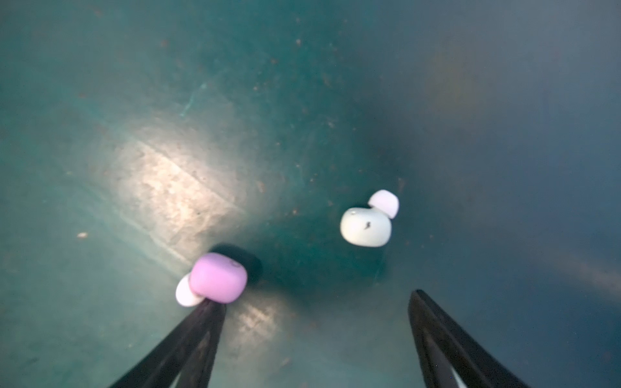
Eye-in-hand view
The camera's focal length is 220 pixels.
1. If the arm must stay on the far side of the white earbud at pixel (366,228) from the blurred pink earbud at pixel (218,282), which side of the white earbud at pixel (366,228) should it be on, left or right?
Right
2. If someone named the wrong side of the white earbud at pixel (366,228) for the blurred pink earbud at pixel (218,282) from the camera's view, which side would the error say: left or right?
Right
